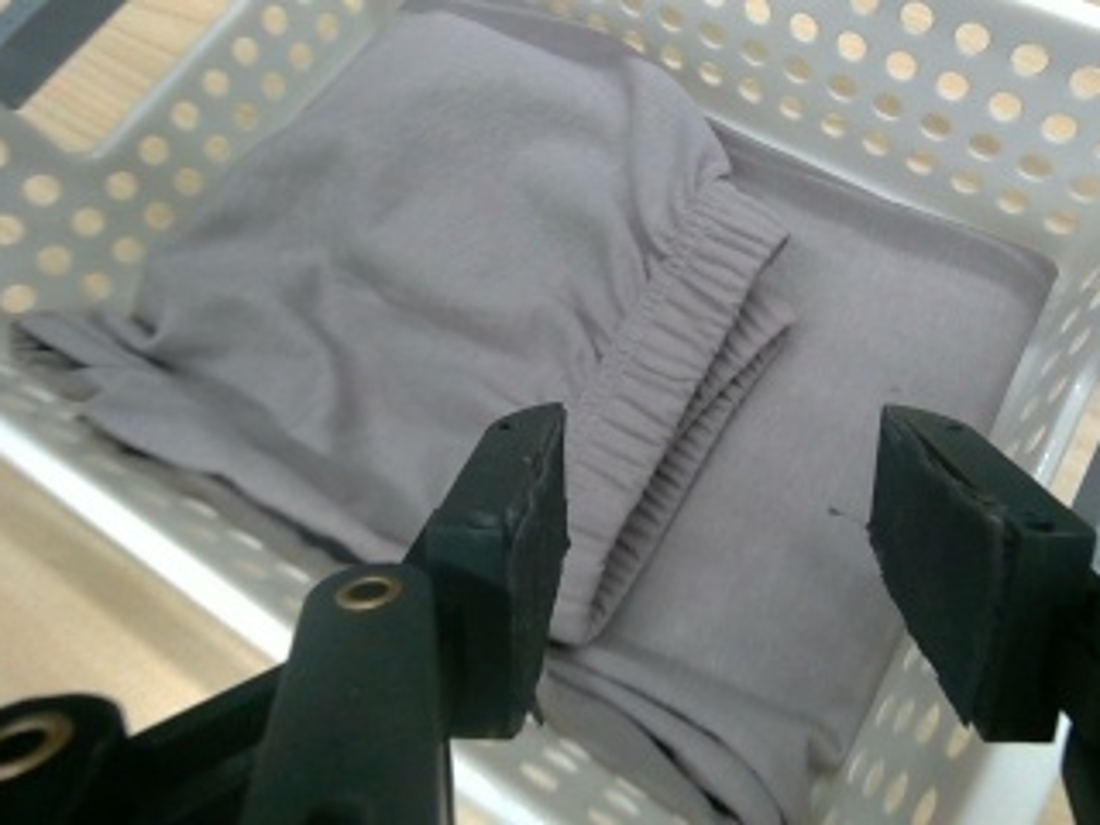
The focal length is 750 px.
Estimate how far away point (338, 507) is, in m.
0.197
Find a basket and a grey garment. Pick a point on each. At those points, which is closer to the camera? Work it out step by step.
Basket: pixel (1087, 135), depth ≈ 19.4 cm
Grey garment: pixel (482, 249), depth ≈ 22.8 cm
Depths: 19.4 < 22.8
Closer to the camera: basket
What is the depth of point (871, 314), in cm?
22.8
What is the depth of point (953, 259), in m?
0.231
